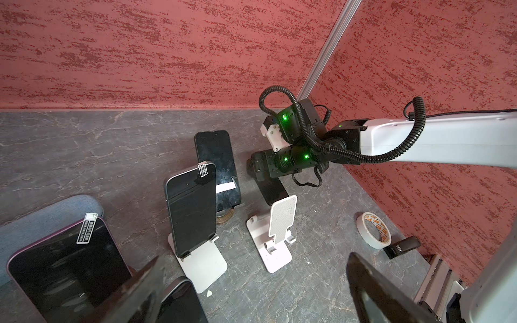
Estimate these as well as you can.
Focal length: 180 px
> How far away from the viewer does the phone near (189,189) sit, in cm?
I'd say 24.2 centimeters.
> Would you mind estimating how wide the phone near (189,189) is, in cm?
Approximately 7.2 centimeters.
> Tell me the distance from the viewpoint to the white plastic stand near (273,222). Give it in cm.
Around 33.6 centimeters.
